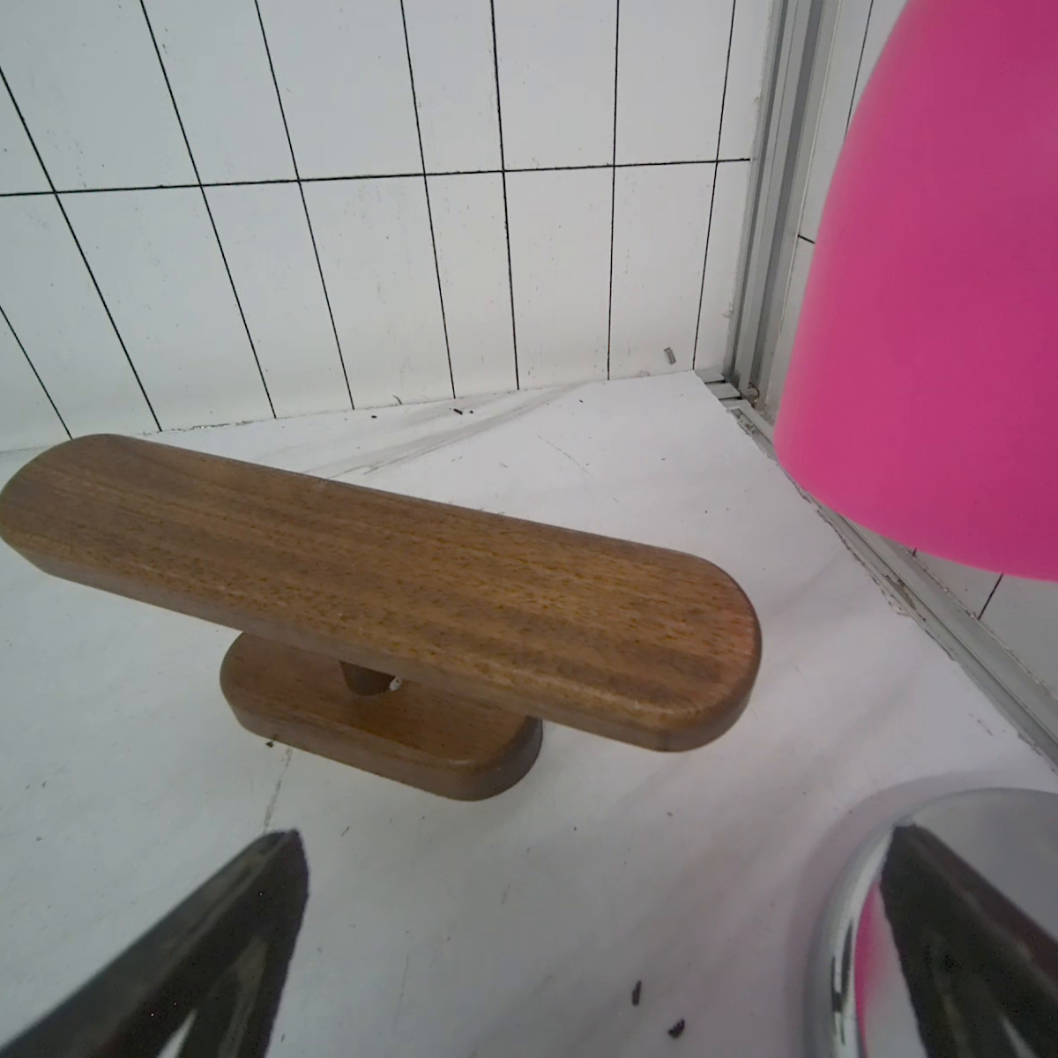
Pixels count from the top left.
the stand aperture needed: 3.7in
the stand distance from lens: 6.7in
